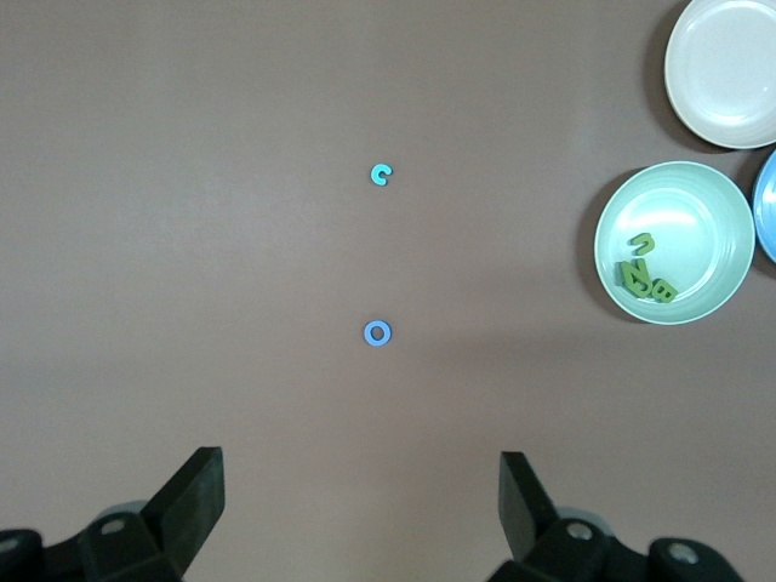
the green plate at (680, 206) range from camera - 58.4 cm
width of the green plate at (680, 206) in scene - 19.4 cm
